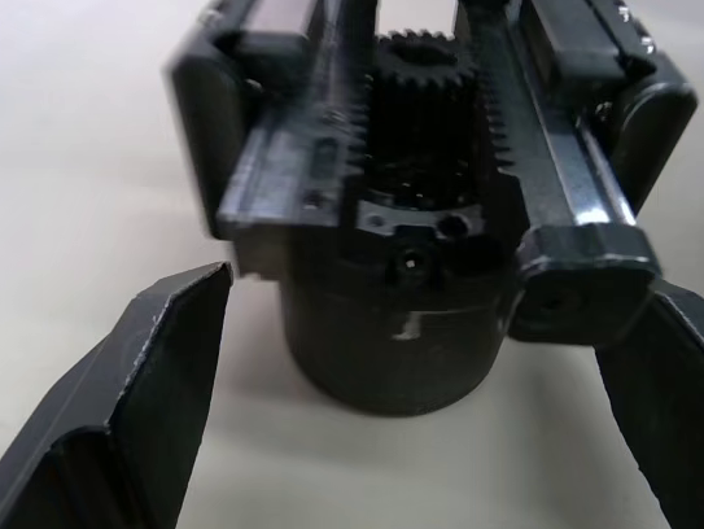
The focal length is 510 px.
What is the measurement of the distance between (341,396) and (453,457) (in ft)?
0.074

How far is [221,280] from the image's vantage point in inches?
3.65

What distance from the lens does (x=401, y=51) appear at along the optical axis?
0.261ft

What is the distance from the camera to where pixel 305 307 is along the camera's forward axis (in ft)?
0.269

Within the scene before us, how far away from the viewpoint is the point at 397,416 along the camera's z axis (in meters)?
0.096

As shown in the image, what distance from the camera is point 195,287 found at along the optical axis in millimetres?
82

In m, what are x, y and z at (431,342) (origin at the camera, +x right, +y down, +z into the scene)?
(0.012, 0.012, 0.078)

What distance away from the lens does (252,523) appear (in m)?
0.081

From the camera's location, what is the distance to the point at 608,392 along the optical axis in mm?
88

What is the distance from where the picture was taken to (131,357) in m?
0.065

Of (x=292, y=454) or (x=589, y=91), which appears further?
(x=292, y=454)

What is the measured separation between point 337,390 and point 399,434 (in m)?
0.014

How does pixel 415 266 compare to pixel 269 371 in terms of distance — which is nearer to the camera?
pixel 415 266

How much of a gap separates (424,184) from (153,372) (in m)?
0.047

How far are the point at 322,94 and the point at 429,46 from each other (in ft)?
0.081

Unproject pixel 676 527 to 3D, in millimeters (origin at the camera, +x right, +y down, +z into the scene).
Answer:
(45, 36, 70)

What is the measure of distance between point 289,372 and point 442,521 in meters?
0.039

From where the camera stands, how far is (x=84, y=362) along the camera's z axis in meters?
0.066

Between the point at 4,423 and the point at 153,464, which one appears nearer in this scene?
the point at 153,464

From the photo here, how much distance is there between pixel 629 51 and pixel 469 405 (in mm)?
65

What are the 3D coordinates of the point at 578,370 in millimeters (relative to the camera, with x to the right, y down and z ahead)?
(45, 21, 101)
